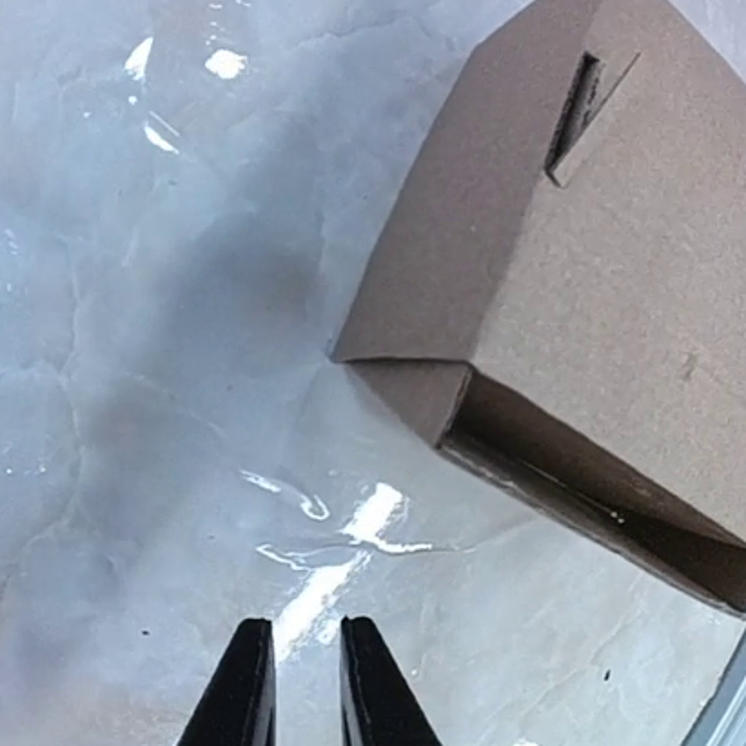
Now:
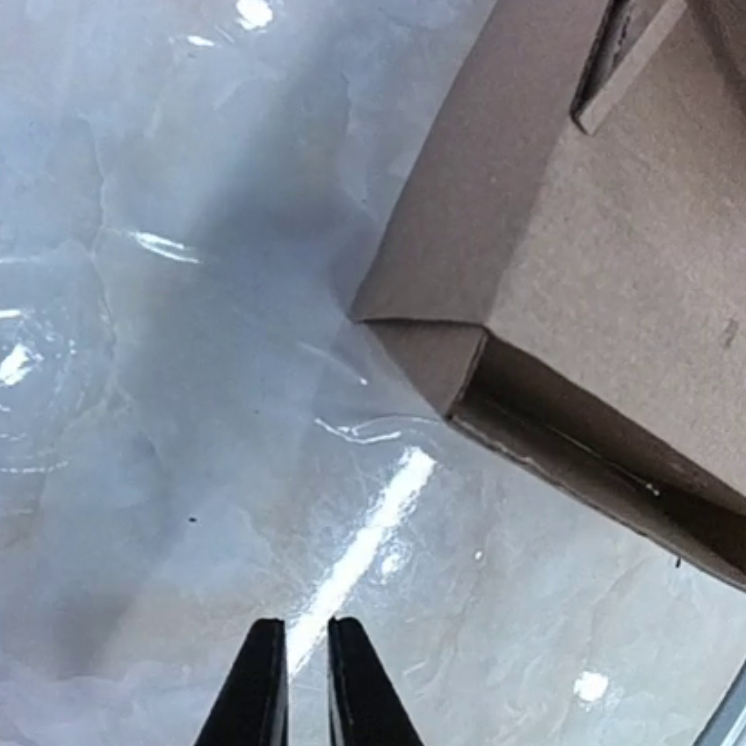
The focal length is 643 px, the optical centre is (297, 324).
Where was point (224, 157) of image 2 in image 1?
[196, 290]
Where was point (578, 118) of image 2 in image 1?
moved
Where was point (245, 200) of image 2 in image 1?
[214, 335]
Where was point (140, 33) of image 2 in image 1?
[124, 155]
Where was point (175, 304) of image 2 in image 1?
[140, 432]
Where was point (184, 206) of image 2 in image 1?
[154, 337]
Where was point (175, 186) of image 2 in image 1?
[147, 316]
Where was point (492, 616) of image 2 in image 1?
hidden
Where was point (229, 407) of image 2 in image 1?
[186, 532]
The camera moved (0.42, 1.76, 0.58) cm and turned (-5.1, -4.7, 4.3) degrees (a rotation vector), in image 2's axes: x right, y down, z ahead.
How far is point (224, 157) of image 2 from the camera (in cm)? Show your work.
In image 1: (196, 290)
Lens distortion: small
Without the rotation = (196, 290) rotated by (5.1, 4.7, -4.3) degrees = (244, 239)
Parallax in y = 239 − 157 = 82 px
Pixels from centre = 239 − 324 = -85 px
Depth = (focal length × move down − pixels from centre × move ahead) ÷ parallax = (643 × 1.76 − (-85) × 0.58) ÷ 82 = (1131.68 − (-49.3)) ÷ 82 = 1180.98 ÷ 82 = 14.4 cm
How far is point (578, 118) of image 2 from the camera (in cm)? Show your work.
In image 1: it moved, so can't triangulate
Estimated depth ≈ 8.9 cm
